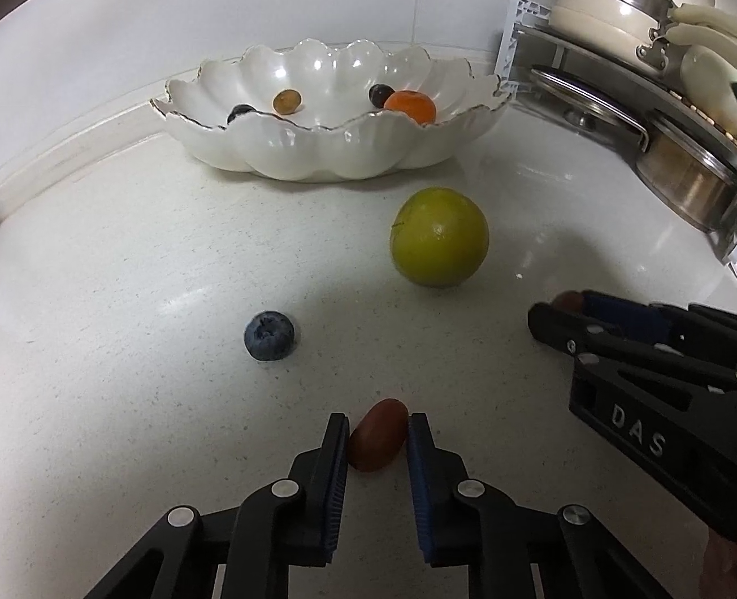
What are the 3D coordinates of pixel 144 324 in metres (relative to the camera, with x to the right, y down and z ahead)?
(-0.117, 0.010, 0.154)

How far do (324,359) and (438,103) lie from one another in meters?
0.273

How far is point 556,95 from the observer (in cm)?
34.8

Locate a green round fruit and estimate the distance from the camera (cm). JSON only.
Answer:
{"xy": [438, 237], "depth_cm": 14.8}

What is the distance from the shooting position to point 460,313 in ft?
0.549

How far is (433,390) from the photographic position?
0.461 ft

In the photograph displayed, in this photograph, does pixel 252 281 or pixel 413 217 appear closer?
pixel 413 217

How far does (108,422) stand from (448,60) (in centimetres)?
40.4

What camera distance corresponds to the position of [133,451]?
0.113m

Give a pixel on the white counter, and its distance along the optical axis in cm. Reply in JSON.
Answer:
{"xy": [126, 403], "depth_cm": 12.7}

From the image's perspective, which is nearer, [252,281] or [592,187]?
[252,281]

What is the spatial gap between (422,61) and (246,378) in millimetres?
357

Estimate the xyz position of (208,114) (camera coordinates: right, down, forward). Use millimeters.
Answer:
(-146, -173, 263)

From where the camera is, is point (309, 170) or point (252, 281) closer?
point (252, 281)

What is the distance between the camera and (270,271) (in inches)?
7.05

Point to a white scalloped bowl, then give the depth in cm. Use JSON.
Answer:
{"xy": [324, 148], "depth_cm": 17.5}

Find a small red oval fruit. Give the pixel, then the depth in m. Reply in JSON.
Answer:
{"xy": [376, 441], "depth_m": 0.112}

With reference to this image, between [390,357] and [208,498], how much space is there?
9.7 centimetres

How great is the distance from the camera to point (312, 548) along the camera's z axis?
0.060 m

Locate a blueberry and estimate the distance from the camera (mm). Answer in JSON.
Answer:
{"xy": [269, 335], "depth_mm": 139}

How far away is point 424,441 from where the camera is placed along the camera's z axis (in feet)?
0.325

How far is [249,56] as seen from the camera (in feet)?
0.970
